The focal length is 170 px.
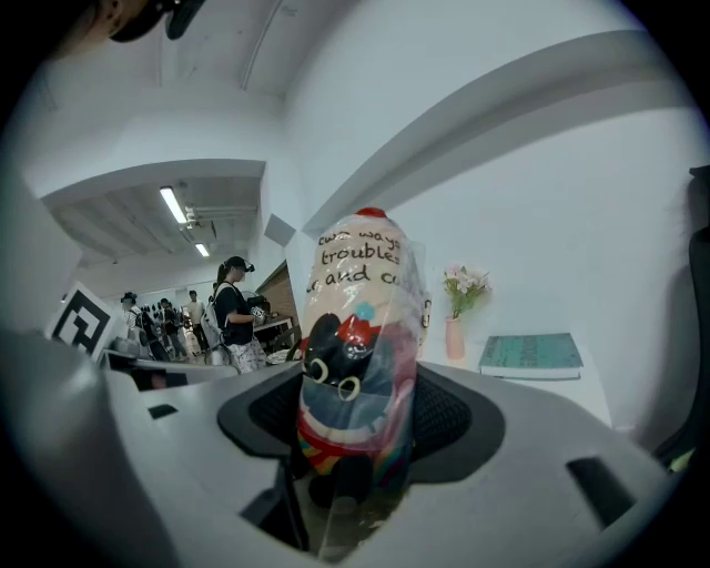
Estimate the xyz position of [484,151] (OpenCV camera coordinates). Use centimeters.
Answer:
(39.0, -38.8, 35.3)

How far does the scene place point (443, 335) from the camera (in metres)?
0.579

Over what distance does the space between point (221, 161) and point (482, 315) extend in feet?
5.843

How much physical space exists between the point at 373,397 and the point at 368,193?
0.843 metres

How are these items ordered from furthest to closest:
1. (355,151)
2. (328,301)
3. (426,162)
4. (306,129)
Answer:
(306,129) → (355,151) → (426,162) → (328,301)

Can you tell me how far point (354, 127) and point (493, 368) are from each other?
36.70 inches

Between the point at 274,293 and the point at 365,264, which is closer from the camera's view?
the point at 365,264

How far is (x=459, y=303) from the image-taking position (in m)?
0.421

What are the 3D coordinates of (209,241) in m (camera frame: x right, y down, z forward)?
(-3.891, -1.020, 3.543)

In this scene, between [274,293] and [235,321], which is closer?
[235,321]

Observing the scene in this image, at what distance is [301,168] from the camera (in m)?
0.968

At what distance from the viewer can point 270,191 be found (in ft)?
3.313

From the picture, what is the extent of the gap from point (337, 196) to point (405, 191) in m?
0.335

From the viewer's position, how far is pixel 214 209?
232.7 centimetres

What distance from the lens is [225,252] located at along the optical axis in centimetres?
453.4

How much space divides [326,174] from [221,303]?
4.399ft

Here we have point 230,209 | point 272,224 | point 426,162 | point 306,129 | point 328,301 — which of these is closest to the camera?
point 328,301

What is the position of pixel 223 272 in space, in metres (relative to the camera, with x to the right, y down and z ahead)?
(-1.269, -0.069, 1.361)

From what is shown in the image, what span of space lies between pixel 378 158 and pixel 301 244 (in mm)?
758

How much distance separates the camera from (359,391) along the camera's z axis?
7.2cm

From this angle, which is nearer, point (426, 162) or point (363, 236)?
point (363, 236)

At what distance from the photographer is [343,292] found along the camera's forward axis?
0.285ft

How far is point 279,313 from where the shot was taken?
2825 mm
